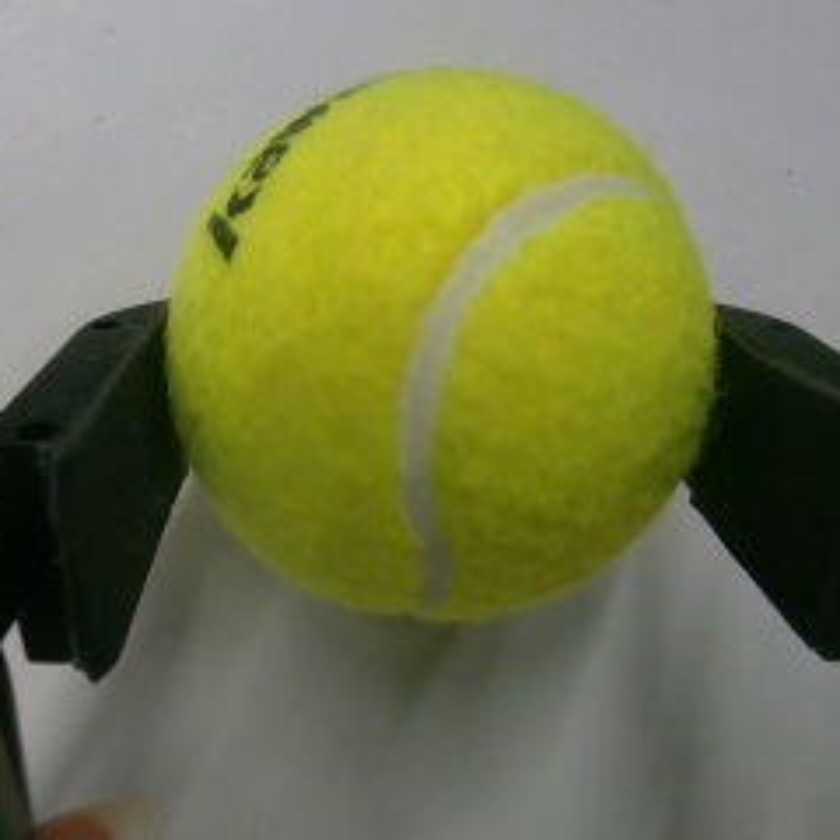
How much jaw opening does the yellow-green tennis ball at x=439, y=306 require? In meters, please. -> 0.060 m
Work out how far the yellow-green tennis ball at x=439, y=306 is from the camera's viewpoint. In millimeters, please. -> 69 mm
